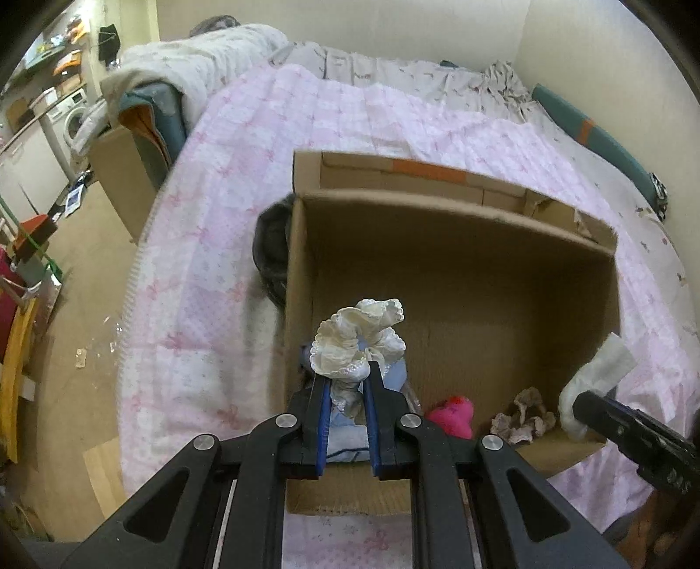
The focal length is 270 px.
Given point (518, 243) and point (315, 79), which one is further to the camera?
point (315, 79)

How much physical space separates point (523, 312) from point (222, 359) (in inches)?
12.24

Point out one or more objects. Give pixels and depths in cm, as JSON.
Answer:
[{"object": "cream scrunchie", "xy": [355, 341], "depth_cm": 11.0}, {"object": "bed", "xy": [209, 228], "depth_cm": 28.8}, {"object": "box", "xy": [459, 281], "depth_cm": 24.4}]

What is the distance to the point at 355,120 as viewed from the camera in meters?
0.514

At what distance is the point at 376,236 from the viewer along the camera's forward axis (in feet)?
0.607

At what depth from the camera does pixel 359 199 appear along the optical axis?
0.142 m

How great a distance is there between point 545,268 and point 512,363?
10.2 centimetres

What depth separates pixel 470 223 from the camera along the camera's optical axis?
154 millimetres

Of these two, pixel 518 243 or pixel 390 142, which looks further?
pixel 390 142

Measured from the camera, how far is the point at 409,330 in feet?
0.768

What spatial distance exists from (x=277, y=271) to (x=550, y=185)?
626 millimetres

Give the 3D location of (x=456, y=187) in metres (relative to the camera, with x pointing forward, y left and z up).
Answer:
(0.300, -0.137, 0.140)

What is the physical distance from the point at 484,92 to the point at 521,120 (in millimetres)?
292

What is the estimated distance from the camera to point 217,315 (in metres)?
0.252

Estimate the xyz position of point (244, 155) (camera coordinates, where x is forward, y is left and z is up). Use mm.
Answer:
(358, 161, 224)

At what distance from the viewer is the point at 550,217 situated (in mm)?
252

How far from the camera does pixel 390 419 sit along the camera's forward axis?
0.246ft
